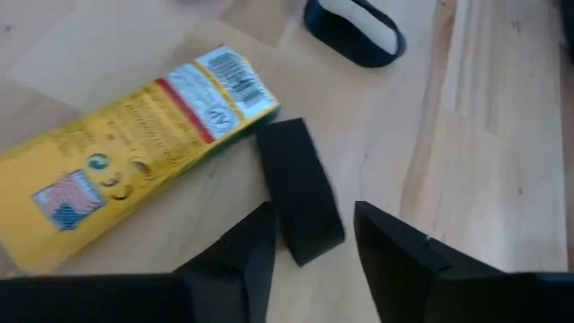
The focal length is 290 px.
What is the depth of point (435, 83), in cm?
16.7
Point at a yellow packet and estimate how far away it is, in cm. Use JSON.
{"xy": [81, 174], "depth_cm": 8.6}
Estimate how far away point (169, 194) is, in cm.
10.8
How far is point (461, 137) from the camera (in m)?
0.159
